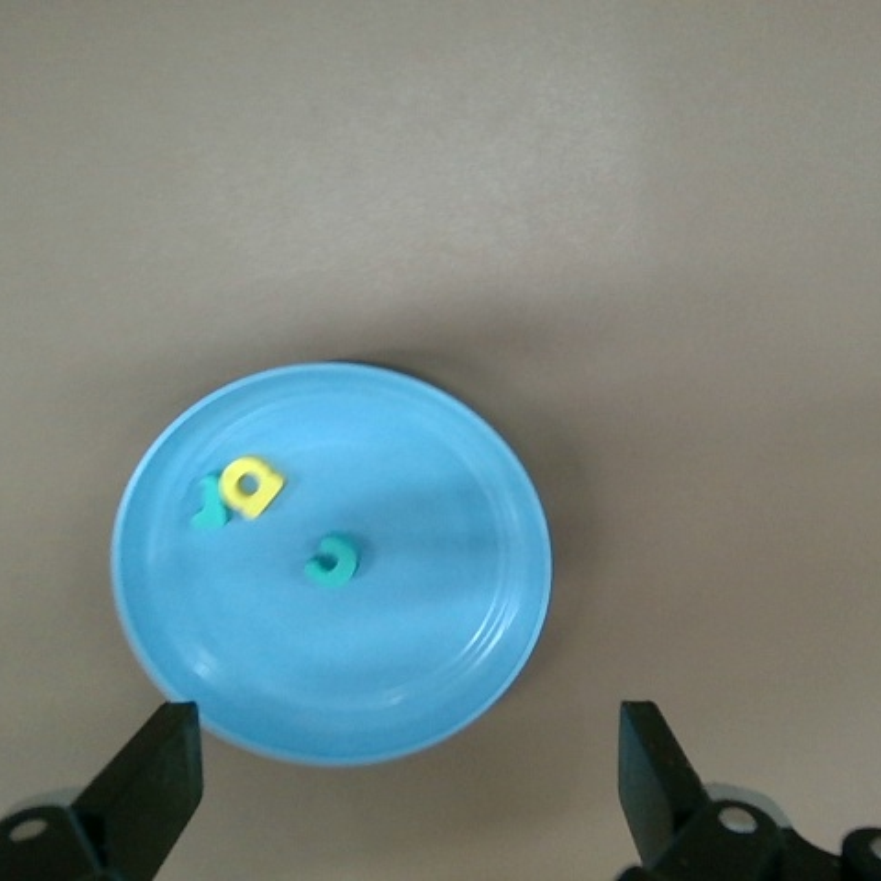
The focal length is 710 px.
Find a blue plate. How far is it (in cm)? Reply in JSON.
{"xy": [311, 661], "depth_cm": 35.7}
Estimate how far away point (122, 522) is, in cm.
31.1
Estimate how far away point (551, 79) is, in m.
0.30
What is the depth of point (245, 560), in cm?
34.2
